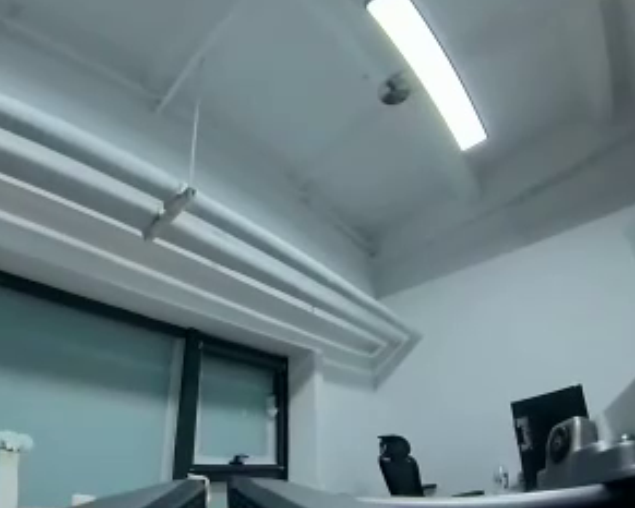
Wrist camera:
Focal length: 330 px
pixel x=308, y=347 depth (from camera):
2.38 m
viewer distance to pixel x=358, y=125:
2.62 m
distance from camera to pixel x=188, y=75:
1.80 m
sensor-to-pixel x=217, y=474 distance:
1.62 m
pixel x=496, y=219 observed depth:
3.09 m
